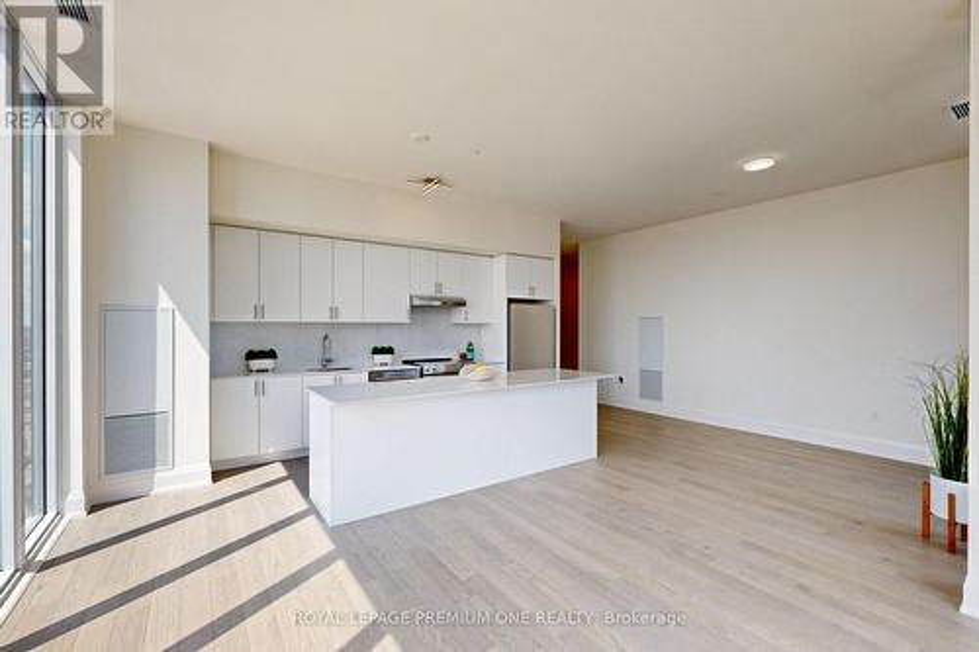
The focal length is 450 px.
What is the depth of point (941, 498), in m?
2.523
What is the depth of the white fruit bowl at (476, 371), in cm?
377.9
